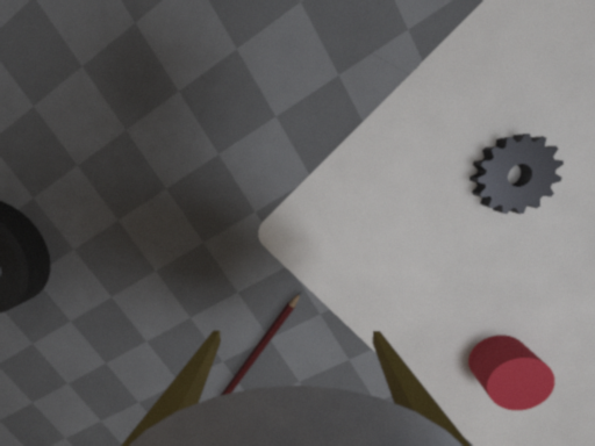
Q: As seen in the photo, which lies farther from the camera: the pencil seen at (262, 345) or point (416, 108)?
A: pencil seen at (262, 345)
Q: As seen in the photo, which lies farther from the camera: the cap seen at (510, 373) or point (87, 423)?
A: point (87, 423)
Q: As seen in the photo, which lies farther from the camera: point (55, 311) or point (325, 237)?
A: point (55, 311)
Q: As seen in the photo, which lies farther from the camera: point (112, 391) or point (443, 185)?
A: point (112, 391)
